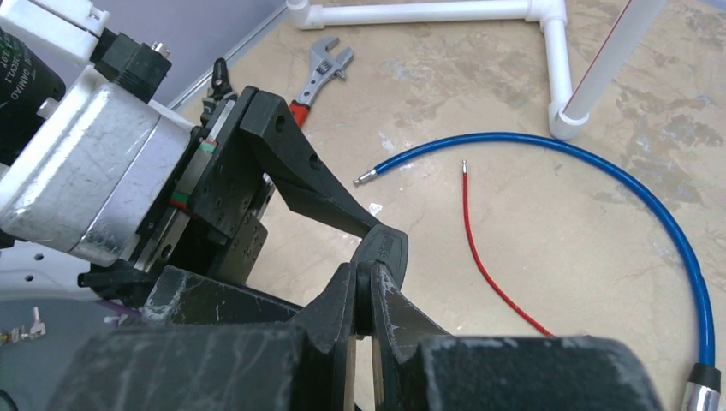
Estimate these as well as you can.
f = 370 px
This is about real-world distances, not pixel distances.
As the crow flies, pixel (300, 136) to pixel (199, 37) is 53.6 centimeters.
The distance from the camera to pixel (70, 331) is 46.6 centimeters.
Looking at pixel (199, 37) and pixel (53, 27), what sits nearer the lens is pixel (53, 27).
